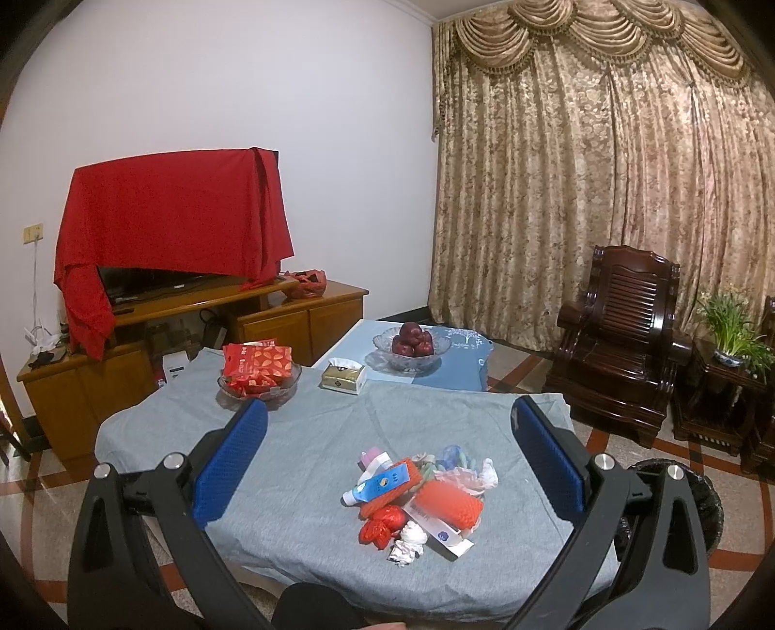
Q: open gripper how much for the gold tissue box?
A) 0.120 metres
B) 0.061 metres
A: A
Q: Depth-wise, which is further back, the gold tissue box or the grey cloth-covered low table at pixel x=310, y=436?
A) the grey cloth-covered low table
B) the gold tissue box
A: B
